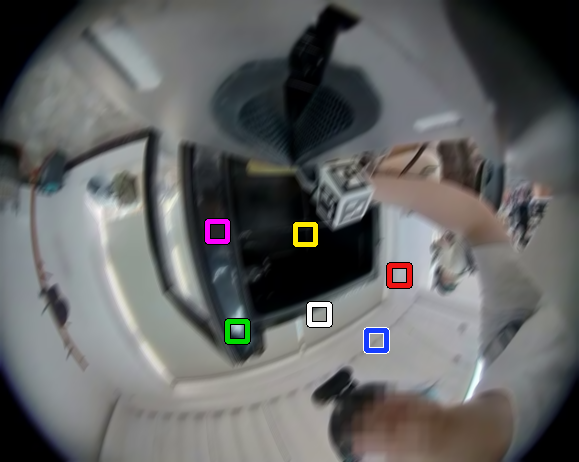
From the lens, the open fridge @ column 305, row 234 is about 2.0 feet away.
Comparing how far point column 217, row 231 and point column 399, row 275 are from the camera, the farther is point column 399, row 275.
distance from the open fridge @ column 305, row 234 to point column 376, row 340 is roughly 8.2 feet
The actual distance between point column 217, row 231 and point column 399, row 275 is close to 9.3 feet.
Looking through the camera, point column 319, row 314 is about 5.2 feet away.
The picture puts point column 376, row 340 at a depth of 5.5 feet.
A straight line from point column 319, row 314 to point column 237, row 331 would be 5.8 feet long.
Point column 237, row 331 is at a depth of 0.5 feet.
